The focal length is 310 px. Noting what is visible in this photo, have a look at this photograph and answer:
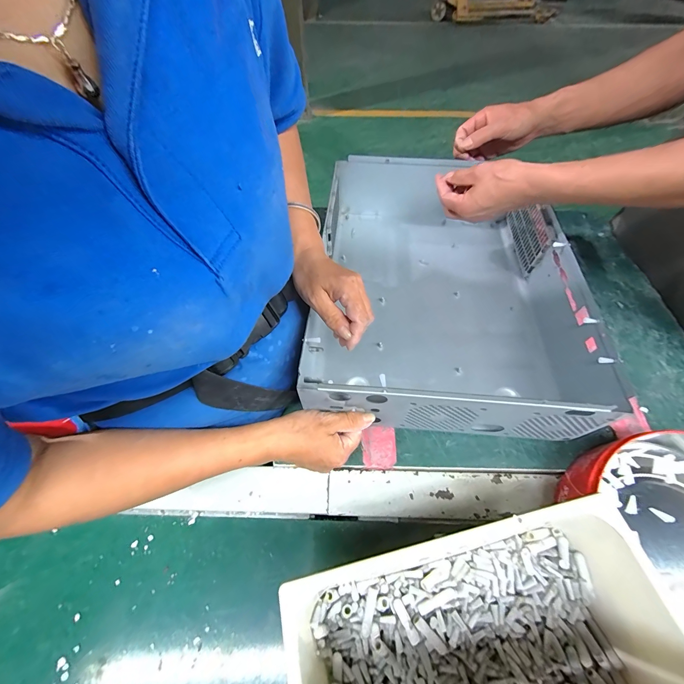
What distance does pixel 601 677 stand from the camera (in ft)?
0.821

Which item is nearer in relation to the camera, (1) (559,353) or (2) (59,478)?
(2) (59,478)

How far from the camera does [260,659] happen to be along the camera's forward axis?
290 millimetres

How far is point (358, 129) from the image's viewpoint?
226.7 cm

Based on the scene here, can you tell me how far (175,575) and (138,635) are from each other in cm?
5.1

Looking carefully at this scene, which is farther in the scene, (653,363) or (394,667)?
(653,363)

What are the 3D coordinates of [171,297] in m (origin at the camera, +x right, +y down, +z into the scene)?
(-0.092, -0.024, 0.168)

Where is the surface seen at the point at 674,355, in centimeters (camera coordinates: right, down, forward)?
(47.0, 1.9, 43.6)

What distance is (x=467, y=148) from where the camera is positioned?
0.517m

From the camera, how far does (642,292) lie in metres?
0.499

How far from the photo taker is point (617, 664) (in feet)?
0.829

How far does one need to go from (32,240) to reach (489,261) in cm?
56.5

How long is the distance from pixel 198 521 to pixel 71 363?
283 millimetres

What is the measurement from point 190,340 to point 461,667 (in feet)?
1.127

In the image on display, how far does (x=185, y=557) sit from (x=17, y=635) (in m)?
0.154

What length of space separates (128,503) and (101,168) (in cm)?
24.9

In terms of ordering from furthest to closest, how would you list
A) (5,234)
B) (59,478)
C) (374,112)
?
(374,112), (59,478), (5,234)

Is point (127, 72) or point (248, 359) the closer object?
point (127, 72)

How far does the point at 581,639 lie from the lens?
0.859 ft

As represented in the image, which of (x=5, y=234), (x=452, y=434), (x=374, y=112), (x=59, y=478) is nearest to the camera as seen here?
(x=5, y=234)

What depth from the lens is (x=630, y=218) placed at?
0.534 metres

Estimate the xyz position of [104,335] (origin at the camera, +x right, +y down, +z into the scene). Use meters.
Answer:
(-0.115, -0.003, 0.150)

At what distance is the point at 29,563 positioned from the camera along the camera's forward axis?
32.9 cm
